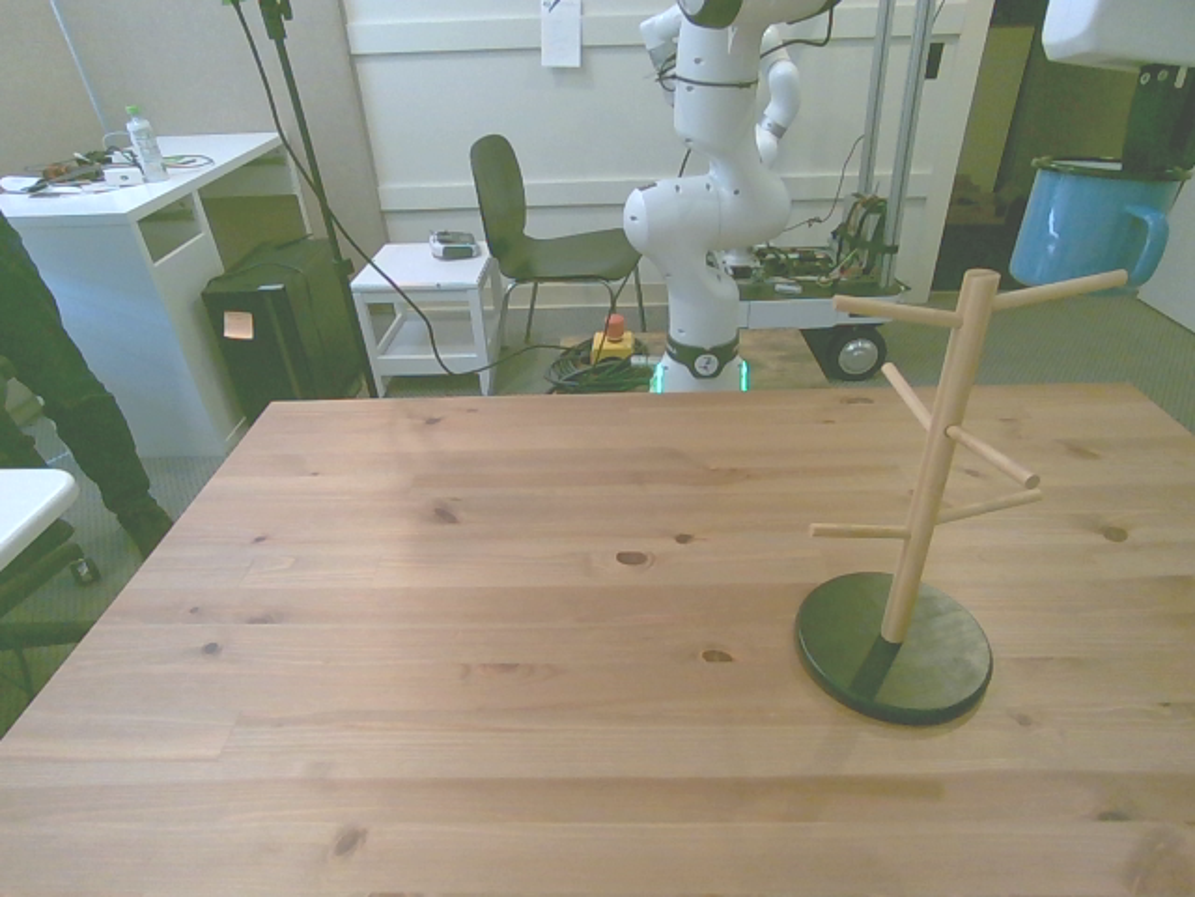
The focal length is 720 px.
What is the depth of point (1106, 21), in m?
0.422
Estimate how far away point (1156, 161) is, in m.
0.468
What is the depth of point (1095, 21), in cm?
42.0
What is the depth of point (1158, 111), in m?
0.460
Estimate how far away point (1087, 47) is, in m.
0.429
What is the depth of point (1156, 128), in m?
0.463
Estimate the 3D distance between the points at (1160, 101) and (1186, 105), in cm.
1.8
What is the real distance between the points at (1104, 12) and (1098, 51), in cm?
2.2
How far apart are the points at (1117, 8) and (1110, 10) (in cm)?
0.5
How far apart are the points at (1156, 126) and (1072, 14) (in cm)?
9.8
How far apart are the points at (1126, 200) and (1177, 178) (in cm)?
2.8
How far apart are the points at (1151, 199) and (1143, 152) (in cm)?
3.1
